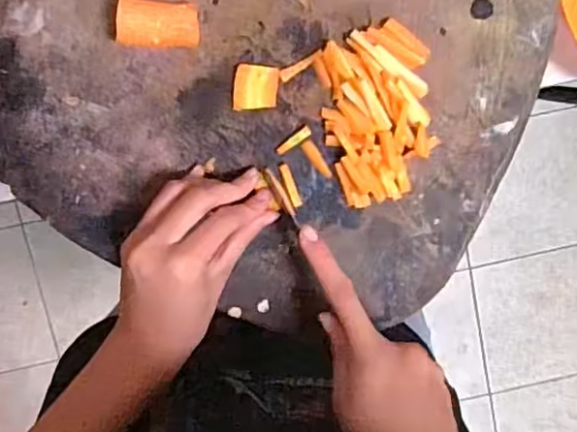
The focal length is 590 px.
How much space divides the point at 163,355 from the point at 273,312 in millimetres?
80

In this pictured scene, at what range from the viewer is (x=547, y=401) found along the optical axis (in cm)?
138.1

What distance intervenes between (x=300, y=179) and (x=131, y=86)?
0.12 meters

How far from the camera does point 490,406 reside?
1356 mm

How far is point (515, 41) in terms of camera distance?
1.225ft

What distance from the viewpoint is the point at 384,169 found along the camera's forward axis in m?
0.37

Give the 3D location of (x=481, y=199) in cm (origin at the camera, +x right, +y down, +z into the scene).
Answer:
(12.3, -1.2, 38.9)

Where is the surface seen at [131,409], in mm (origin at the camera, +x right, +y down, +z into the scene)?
(-90, 109, 336)

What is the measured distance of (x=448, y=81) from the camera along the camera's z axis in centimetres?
37.4

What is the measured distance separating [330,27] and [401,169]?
9.9 cm

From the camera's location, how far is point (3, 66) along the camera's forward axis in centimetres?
34.3

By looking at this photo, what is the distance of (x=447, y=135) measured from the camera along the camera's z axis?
37.9cm

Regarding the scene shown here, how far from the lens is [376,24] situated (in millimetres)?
359

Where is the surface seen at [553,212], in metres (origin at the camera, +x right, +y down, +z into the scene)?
(0.562, -0.009, 1.297)

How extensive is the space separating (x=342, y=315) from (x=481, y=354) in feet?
3.60

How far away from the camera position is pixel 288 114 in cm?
36.7

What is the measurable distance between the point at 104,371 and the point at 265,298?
0.11 m

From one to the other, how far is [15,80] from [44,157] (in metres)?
0.05
